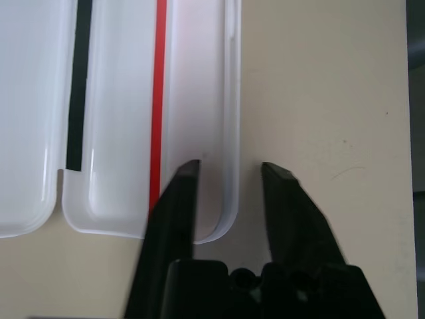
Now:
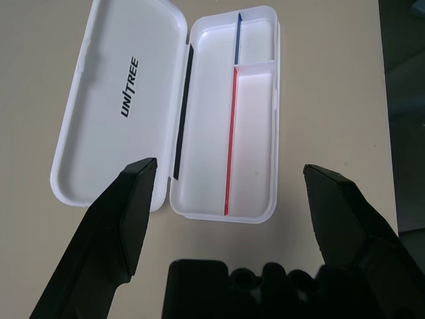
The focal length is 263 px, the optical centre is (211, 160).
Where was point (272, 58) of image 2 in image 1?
out of view
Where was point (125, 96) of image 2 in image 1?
out of view
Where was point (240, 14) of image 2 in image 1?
out of view
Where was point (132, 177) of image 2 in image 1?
on the gripper
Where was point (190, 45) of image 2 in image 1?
out of view
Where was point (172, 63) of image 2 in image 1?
out of view
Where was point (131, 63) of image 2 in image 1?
out of view
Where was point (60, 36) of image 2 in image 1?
out of view
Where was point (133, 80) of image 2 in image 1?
out of view
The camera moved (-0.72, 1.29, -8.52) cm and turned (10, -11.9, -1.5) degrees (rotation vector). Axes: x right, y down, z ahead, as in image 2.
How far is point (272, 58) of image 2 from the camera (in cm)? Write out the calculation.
In image 1: out of view, so can't triangulate
Depth by eye ≈ 23.8 cm
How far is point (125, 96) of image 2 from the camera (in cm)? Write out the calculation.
In image 1: out of view, so can't triangulate
Depth by eye ≈ 20.9 cm
